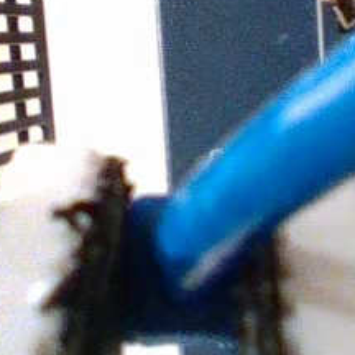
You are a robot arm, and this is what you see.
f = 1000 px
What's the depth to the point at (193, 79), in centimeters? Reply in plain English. Looks like 13.3 centimeters.
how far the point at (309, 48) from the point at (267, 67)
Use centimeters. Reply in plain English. My estimate is 0.6 centimeters.
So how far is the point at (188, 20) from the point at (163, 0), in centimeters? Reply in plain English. 0.4 centimeters or so.
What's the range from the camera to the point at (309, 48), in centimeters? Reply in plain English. Roughly 13.0 centimeters.
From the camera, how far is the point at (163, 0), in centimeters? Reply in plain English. Estimated at 13.3 centimeters.
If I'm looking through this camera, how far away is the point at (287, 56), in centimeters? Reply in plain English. 13.1 centimeters from the camera.
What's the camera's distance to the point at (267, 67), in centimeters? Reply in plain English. 13.2 centimeters, roughly.
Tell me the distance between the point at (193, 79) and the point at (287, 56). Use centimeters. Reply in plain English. Best guess: 1.3 centimeters.
